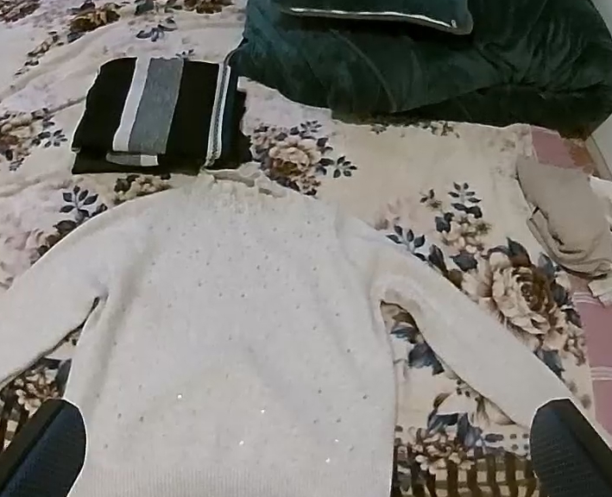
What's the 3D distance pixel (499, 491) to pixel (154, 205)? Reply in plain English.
Pixel (499, 491) and pixel (154, 205) are 646 millimeters apart.
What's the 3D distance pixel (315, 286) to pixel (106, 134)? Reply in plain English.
Pixel (315, 286) and pixel (106, 134) are 426 millimeters apart.
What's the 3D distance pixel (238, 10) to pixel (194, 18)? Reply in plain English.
Pixel (238, 10) and pixel (194, 18) are 106 millimeters apart.
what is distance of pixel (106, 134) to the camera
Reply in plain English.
The depth of pixel (106, 134) is 822 millimeters.
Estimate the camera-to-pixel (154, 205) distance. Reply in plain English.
From where the picture was taken, pixel (154, 205) is about 813 millimeters away.
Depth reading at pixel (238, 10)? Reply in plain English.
The distance between the lens and pixel (238, 10) is 1154 millimeters.
